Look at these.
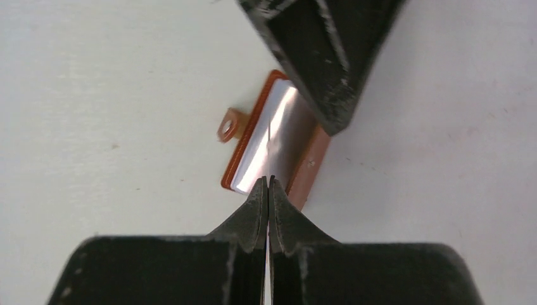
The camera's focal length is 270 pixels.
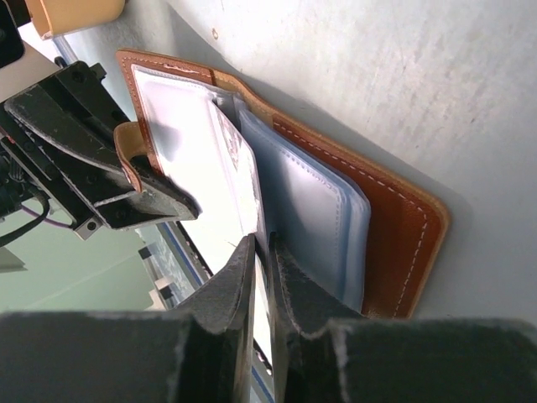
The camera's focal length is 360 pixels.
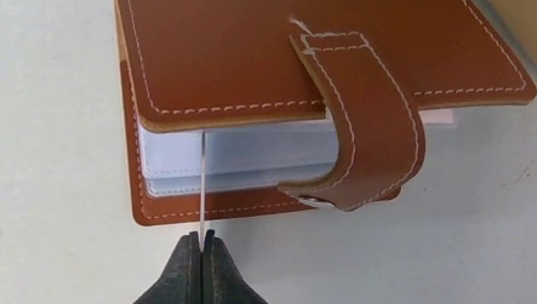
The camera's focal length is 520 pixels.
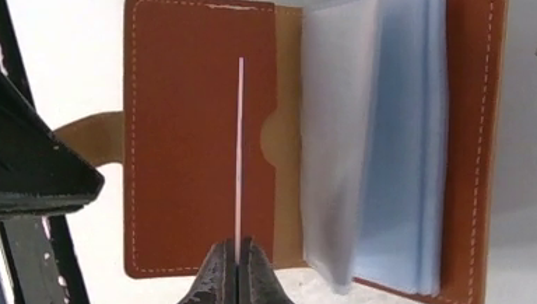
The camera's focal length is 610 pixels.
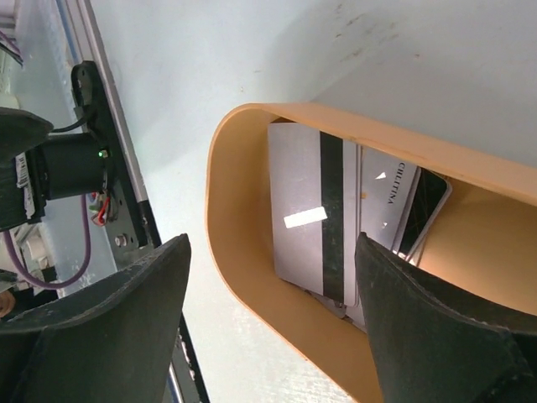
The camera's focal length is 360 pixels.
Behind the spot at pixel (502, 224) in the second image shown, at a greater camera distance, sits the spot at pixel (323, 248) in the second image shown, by 0.050 m.
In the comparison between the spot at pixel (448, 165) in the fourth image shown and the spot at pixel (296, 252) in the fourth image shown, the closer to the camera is the spot at pixel (448, 165) in the fourth image shown.
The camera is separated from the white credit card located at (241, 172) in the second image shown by 0.136 m.
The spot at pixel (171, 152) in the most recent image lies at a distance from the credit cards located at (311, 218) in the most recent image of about 0.162 m.
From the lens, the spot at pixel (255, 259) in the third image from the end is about 0.204 m away.
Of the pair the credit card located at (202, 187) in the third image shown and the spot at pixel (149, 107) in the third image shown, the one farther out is the credit card located at (202, 187) in the third image shown.
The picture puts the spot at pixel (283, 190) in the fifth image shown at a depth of 0.189 m.
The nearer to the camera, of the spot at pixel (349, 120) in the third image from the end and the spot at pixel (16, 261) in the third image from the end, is the spot at pixel (349, 120) in the third image from the end.
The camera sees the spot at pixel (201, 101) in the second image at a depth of 0.142 m.
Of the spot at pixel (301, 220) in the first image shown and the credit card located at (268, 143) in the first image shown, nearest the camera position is the spot at pixel (301, 220) in the first image shown.
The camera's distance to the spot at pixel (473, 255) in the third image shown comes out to 0.230 m.
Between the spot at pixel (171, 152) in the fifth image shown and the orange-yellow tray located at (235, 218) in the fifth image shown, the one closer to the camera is the orange-yellow tray located at (235, 218) in the fifth image shown.
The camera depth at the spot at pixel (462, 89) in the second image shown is 0.064 m.
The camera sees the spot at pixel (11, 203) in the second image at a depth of 0.272 m.
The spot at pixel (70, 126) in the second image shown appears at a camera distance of 0.211 m.
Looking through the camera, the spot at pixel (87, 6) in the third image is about 0.167 m away.
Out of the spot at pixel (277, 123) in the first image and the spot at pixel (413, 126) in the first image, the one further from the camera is the spot at pixel (413, 126) in the first image.
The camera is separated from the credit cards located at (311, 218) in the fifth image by 0.178 m.
